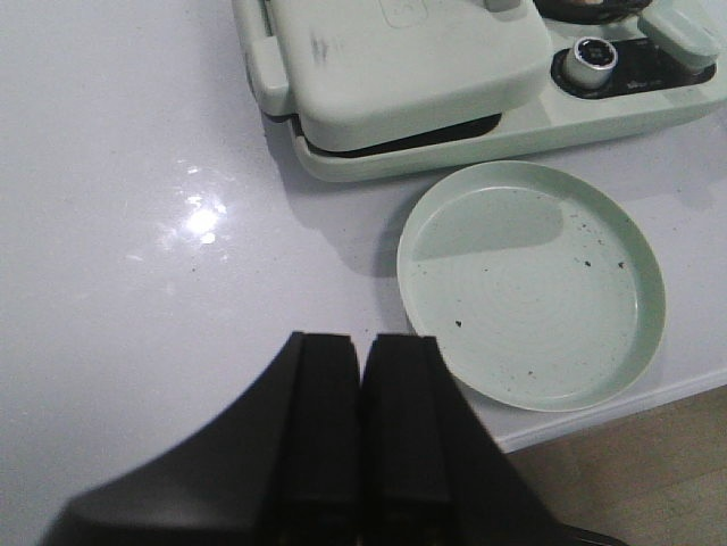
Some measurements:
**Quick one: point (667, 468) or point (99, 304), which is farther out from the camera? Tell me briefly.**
Point (667, 468), I'd say.

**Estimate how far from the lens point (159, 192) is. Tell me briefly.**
Point (159, 192) sits about 41.4 cm away.

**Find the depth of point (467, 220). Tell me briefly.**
The camera is 41.4 cm from point (467, 220).

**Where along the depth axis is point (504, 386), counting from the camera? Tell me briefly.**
About 36.2 cm from the camera.

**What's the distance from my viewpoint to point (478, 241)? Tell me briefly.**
Maybe 40.8 cm.

